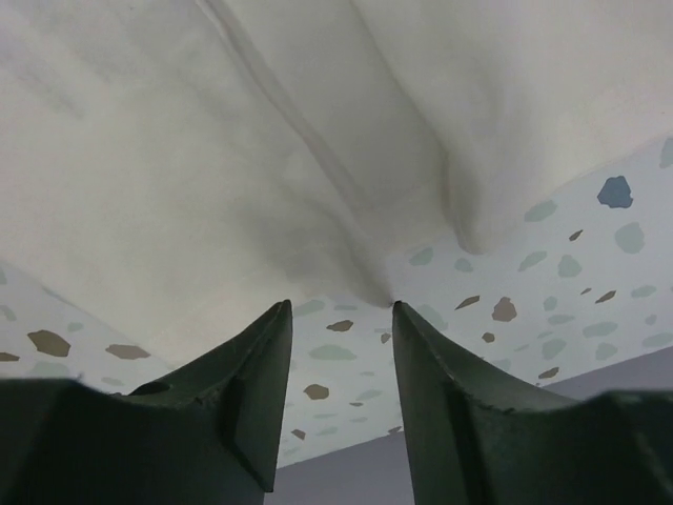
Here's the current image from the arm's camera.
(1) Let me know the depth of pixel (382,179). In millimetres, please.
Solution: 141 millimetres
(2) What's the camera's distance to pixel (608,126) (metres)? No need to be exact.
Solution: 0.13 metres
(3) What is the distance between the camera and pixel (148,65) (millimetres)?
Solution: 108 millimetres
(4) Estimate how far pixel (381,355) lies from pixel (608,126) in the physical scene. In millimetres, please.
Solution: 143 millimetres
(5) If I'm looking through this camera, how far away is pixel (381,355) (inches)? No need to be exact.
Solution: 9 inches
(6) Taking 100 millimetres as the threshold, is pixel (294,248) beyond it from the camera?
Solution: Yes
